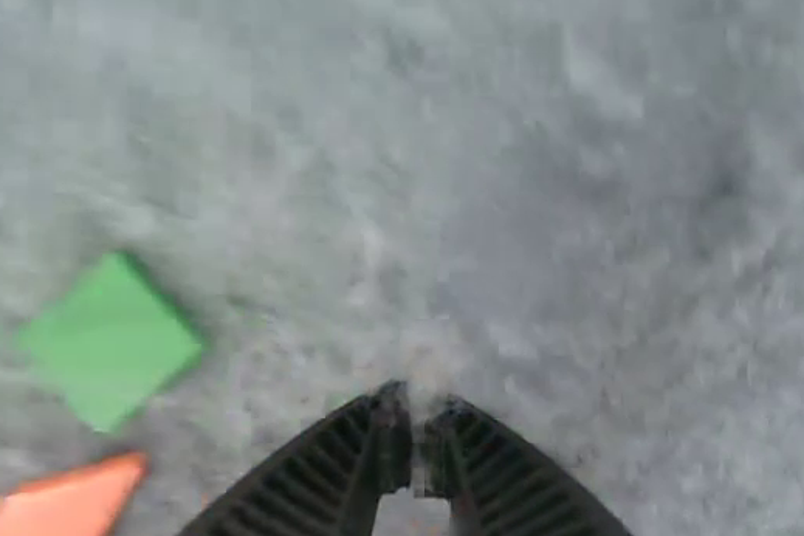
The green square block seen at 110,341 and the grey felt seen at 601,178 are 14.3 centimetres apart.
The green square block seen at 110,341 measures 3.7 centimetres across.
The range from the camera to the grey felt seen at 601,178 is 20.7 centimetres.
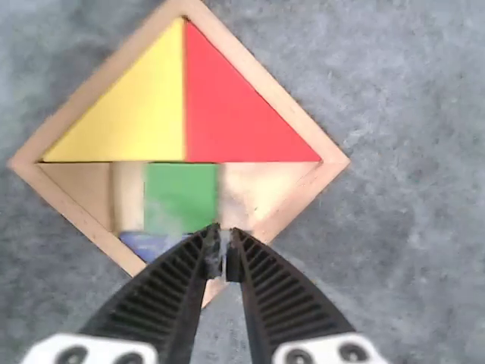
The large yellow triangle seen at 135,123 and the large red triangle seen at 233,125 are 4.8 centimetres apart.
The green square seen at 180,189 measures 3.6 centimetres across.
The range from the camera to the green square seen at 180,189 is 17.2 centimetres.
